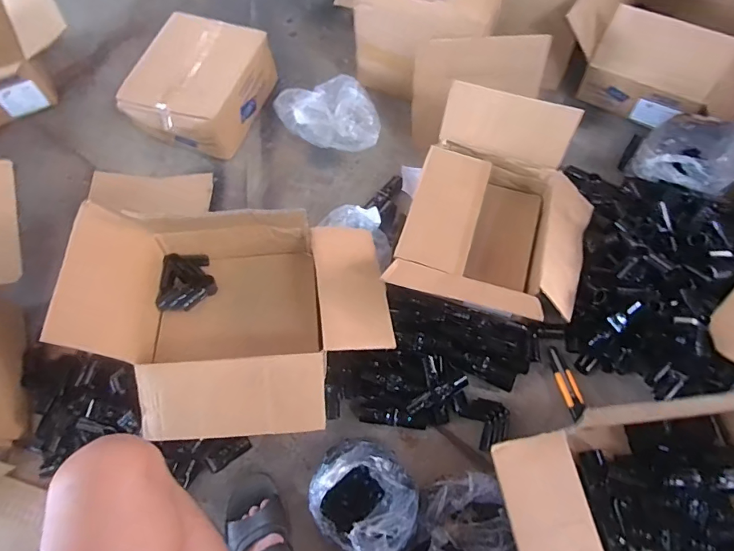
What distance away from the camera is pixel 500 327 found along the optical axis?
3.023 feet

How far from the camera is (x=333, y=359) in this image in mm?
885

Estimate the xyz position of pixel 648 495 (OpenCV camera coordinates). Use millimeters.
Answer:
(461, 361, 724)

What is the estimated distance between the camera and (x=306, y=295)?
90.1cm

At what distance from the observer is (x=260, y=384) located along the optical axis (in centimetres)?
75.4

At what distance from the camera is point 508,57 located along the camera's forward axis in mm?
1000

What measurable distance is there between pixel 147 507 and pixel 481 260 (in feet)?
2.41

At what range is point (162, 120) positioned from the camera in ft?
3.49

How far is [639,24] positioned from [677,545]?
1086 millimetres

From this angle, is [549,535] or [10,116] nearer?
[549,535]

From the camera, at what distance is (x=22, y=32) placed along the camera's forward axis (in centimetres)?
112.9

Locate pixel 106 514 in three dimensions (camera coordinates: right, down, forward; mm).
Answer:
(-288, 264, 488)

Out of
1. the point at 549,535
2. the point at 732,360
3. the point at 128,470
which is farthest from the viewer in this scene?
the point at 732,360

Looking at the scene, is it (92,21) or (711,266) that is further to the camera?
(92,21)

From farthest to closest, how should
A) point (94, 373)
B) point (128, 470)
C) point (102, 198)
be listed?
point (102, 198) → point (94, 373) → point (128, 470)

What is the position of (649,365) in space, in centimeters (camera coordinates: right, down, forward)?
(54.5, 17.3, 85.1)

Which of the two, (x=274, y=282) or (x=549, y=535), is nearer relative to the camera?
(x=549, y=535)

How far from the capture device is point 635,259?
0.85 metres

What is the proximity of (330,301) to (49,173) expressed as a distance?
979 millimetres

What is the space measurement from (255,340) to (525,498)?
552mm

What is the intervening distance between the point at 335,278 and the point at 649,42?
93.9 centimetres

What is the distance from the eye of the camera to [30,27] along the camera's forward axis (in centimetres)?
112.9

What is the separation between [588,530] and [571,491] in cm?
5.8
